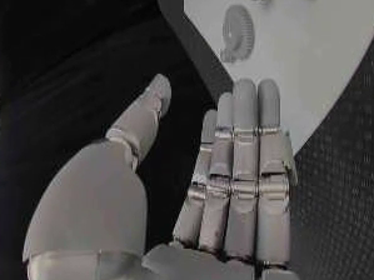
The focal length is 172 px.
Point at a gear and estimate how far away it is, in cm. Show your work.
Location: (237, 33)
Edge pixels: (236, 61), (241, 5)
Apparent size = sqrt((241 - 236)**2 + (61 - 5)**2) = 56 px
Physical size ~ 6.5 cm
Depth = focal length * physical size / apparent size = 172 * 6.5 / 56 = 20.0 cm
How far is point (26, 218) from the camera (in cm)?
75.6
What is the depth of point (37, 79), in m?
1.170
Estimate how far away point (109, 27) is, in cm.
114.6
